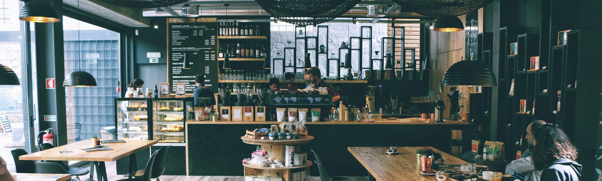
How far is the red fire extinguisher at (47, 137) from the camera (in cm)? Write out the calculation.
Endpoints: (52, 127), (52, 145)
True size ≈ 23.5 cm
Size in the image = 145 − 127 = 18 px
Focal length ≈ 380 px
Distance = focal length × true size / size in the image = 380 × 23.5 / 18 = 496.1 cm
